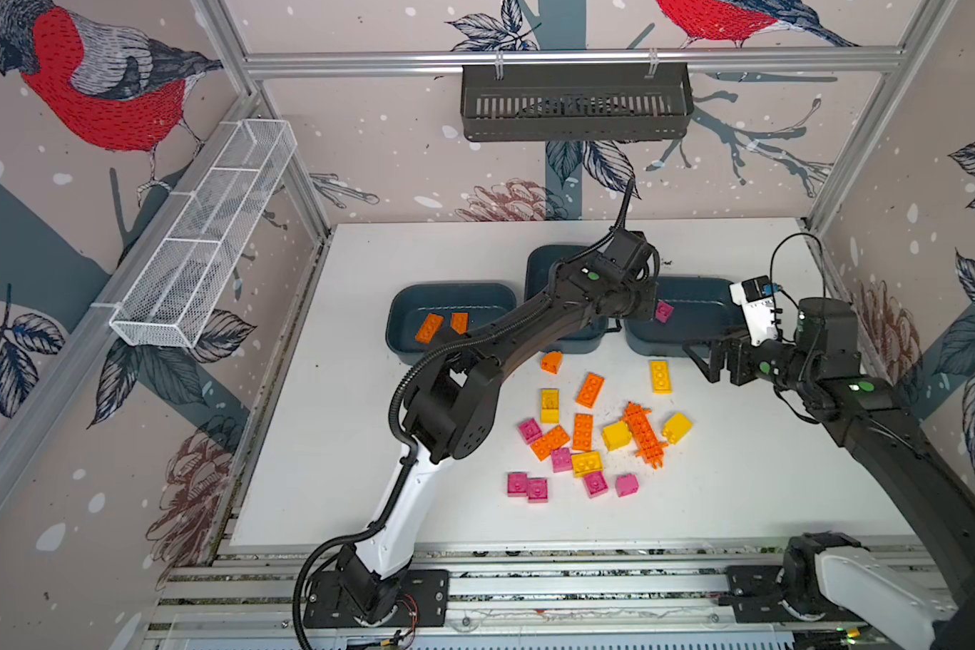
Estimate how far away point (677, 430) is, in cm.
90.1
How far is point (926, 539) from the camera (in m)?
0.47
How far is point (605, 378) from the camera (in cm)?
97.7
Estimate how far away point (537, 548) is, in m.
0.81
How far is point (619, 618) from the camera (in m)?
0.73
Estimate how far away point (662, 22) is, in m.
0.94
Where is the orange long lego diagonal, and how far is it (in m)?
(556, 437), 0.897 m
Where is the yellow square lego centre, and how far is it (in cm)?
(616, 436), 88.4 cm
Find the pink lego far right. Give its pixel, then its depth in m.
(627, 484), 0.843 m
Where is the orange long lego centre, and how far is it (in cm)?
(583, 421), 92.2 cm
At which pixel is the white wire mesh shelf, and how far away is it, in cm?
(168, 302), 71.3 cm
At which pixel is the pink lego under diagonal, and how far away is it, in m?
(561, 456), 0.872 m
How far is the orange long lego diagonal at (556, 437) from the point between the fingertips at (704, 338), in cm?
30.4
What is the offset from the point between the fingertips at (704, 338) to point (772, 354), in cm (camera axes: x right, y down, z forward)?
5.4, 0.6, -11.8
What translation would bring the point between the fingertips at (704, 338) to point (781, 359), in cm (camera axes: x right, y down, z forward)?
6.1, 1.0, -13.2
